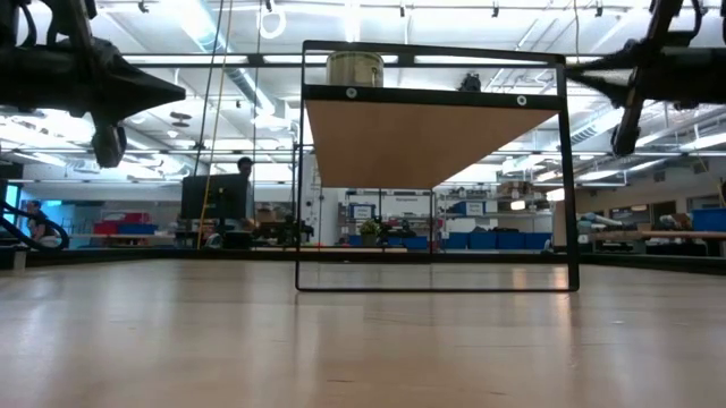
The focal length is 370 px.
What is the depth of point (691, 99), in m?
0.393
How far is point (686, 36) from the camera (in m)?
0.427
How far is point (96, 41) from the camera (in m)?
0.417
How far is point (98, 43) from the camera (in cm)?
41.5
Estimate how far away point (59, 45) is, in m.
0.378
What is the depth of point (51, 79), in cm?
35.5
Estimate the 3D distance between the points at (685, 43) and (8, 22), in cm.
72.1
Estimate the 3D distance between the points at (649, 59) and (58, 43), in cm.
61.9
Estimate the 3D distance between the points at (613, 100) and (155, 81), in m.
0.509
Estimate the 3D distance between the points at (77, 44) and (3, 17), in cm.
8.8
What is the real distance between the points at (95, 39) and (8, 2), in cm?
7.3
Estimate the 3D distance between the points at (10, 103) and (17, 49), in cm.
5.3
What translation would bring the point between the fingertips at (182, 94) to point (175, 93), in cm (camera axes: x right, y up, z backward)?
-0.3, -0.2, 0.9
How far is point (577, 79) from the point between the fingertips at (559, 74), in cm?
2.5
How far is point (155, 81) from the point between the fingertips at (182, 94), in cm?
2.8
